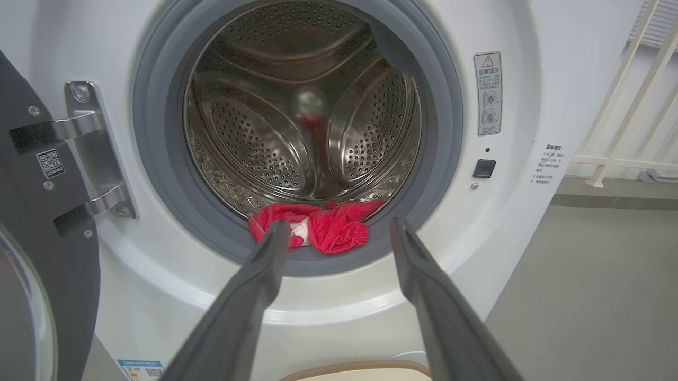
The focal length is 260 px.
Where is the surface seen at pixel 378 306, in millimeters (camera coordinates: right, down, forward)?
(57, 152, 381)

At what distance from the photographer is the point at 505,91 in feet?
0.839

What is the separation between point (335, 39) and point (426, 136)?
14.06 inches

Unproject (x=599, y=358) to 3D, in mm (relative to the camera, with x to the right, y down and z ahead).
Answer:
(638, 379, 595)

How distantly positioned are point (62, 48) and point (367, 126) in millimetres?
503

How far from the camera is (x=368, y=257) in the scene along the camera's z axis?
1.139 feet

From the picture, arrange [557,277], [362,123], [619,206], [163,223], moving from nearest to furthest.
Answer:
1. [163,223]
2. [362,123]
3. [557,277]
4. [619,206]

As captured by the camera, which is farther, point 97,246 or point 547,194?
point 547,194

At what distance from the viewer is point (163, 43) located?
8.15 inches

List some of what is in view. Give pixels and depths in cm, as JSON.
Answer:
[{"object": "drum", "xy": [321, 169], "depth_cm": 66.9}]

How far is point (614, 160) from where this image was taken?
131.7 cm

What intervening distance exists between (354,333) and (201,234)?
0.886 feet

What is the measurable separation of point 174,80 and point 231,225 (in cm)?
18.4

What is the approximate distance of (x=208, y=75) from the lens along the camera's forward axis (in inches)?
21.19

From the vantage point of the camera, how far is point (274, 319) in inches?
14.64

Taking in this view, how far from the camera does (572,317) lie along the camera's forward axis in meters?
0.706

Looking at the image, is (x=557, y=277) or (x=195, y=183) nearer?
(x=195, y=183)

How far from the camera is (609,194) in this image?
130.5 cm
